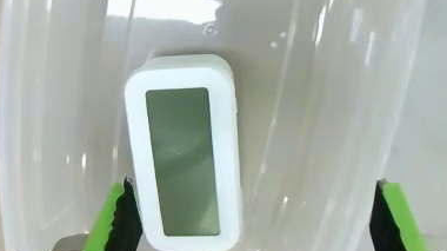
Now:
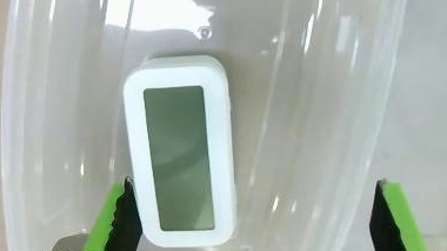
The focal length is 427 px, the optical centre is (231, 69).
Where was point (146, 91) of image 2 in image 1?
[148, 92]
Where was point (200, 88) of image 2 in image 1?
[205, 90]
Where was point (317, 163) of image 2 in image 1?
[326, 165]
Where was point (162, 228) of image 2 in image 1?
[166, 232]
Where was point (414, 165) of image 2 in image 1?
[423, 159]
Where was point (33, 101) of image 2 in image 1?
[29, 104]
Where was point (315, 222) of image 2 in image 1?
[325, 229]
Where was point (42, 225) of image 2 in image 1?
[42, 229]
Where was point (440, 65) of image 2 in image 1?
out of view
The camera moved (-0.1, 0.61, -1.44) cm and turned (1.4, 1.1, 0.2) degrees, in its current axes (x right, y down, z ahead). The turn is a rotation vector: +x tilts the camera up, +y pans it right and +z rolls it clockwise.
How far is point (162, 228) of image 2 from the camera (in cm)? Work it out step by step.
Match in image 1: (166, 232)
Lens distortion: too large to triangulate
Depth by eye: about 28.7 cm
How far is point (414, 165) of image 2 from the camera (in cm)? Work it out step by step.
Match in image 1: (423, 159)
Lens distortion: too large to triangulate
Depth by eye: about 126.1 cm
